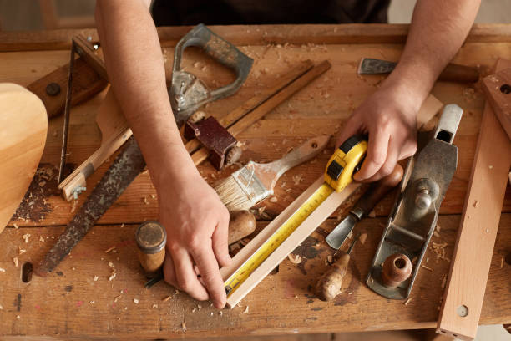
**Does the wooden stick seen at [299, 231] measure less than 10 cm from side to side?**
yep

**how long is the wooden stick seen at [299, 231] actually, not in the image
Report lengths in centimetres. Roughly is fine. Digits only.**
37

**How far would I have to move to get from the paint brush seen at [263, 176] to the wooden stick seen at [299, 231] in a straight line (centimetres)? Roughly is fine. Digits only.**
9

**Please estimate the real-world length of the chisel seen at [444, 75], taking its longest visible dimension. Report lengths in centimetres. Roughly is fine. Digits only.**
17

